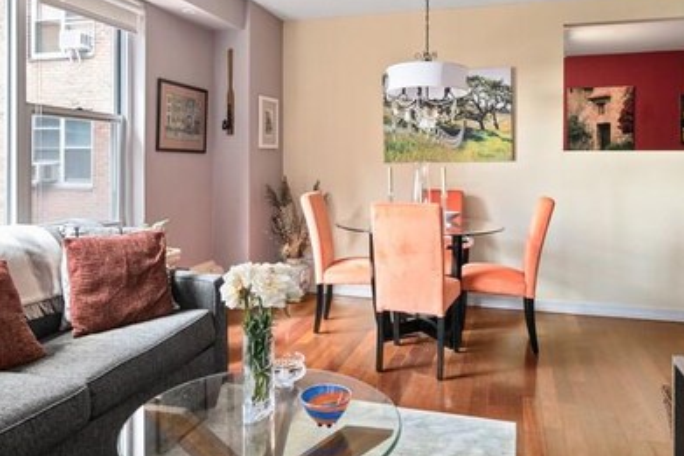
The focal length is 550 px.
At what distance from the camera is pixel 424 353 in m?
3.49

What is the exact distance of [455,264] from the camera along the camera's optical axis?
11.4 ft

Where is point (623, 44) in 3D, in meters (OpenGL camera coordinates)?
(2.95, 1.93, -5.62)

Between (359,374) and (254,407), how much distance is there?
5.02ft

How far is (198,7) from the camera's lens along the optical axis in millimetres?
3755

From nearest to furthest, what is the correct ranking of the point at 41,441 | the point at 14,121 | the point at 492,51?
1. the point at 41,441
2. the point at 14,121
3. the point at 492,51

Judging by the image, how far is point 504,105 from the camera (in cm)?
442

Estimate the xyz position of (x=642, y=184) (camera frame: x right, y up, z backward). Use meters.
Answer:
(2.33, 0.35, -4.25)

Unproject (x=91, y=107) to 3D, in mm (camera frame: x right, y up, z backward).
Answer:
(-1624, 790, -3470)

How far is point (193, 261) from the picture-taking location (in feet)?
14.4

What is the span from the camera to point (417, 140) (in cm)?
467

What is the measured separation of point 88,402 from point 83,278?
702 millimetres

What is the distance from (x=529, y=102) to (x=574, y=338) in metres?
1.85

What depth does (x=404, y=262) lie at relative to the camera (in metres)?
3.06

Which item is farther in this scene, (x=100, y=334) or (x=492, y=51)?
(x=492, y=51)

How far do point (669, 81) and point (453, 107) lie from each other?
3.17 metres

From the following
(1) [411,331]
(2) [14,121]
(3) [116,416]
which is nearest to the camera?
(3) [116,416]

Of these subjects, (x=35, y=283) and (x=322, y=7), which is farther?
(x=322, y=7)

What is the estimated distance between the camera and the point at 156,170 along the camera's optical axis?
155 inches

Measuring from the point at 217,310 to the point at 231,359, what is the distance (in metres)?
0.66

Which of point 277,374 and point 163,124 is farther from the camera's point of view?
point 163,124

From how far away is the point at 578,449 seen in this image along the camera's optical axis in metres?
2.38

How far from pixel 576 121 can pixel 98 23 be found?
5207mm
